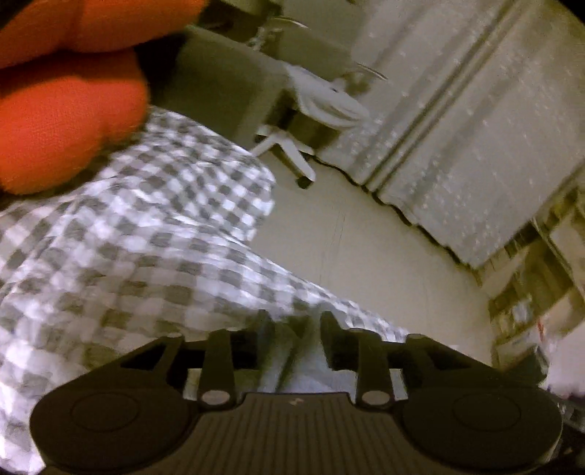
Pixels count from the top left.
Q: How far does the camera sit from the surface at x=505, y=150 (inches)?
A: 51.4 in or so.
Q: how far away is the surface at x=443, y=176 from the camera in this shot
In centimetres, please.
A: I'd say 152.1 cm.
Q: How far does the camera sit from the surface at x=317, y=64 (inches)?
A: Depth: 45.0 in.
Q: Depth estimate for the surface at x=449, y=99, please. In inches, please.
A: Approximately 47.8 in.
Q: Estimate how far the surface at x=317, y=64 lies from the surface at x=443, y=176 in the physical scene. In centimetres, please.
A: Straight line: 103.6 cm.
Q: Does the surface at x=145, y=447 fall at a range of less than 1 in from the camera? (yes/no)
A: No.
